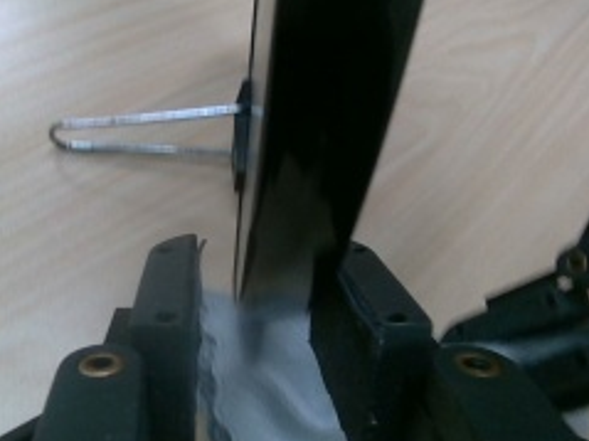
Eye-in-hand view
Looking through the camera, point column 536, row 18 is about thirty-five centimetres away.
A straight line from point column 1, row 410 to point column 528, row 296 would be fifteen centimetres long.
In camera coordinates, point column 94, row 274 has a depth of seventeen centimetres.
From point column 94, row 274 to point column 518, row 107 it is twenty-three centimetres.
